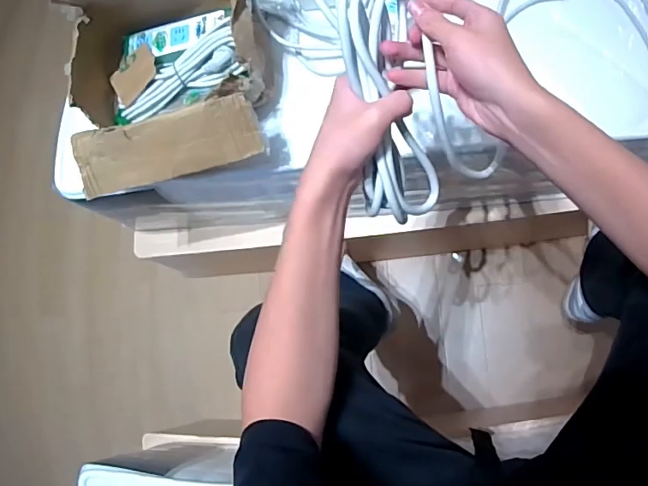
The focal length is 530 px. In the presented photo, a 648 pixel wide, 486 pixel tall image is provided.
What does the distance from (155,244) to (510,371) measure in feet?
2.41

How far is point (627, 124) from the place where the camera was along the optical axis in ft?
1.96

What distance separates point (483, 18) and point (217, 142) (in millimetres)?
372

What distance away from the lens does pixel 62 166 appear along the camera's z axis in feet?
2.68

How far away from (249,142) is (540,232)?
0.69 m

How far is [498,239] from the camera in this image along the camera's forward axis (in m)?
1.07

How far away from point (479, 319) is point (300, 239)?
2.428 ft

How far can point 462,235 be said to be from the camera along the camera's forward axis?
1.07m

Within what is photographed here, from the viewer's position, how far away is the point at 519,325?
101.9cm

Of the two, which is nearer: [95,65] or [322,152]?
[322,152]

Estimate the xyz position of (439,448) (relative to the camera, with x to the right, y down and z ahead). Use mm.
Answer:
(116, 220, 519)

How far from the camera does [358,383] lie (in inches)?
19.73

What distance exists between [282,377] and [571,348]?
77.7 centimetres

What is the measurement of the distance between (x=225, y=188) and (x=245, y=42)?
0.713ft

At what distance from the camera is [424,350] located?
1.06 m

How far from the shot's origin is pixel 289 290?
412 mm

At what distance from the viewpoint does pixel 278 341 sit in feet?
1.33

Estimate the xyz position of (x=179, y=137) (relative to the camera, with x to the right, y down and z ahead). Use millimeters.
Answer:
(-181, -126, 625)

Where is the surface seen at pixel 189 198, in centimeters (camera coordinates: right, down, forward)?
(-20.1, -6.3, 76.9)
